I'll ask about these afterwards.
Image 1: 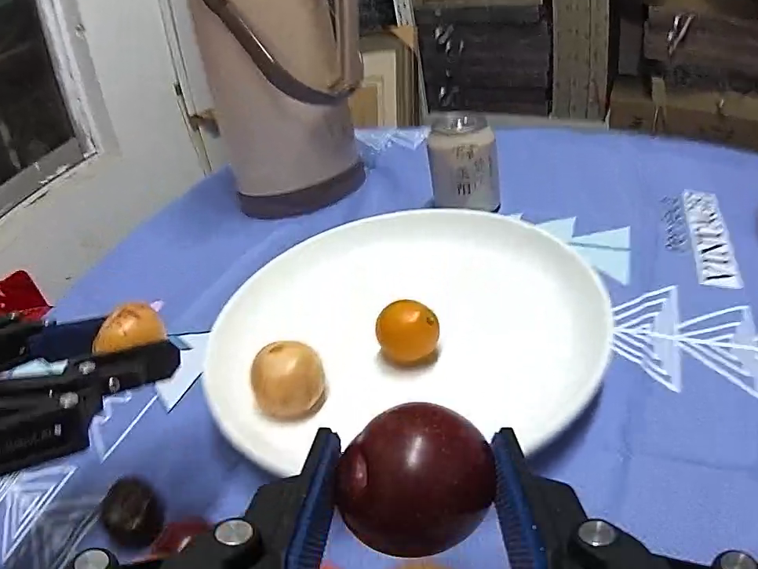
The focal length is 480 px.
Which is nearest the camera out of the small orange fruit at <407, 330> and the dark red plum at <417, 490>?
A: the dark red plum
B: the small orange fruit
A

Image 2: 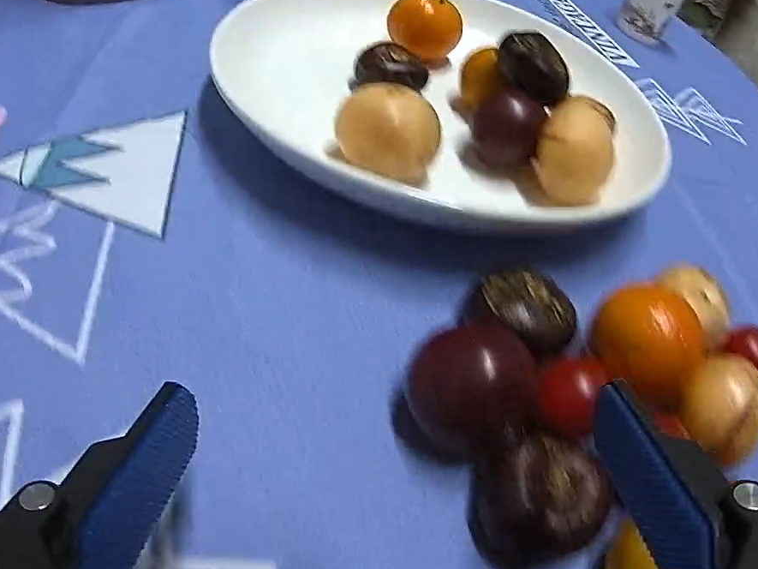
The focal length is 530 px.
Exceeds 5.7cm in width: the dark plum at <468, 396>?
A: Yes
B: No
B

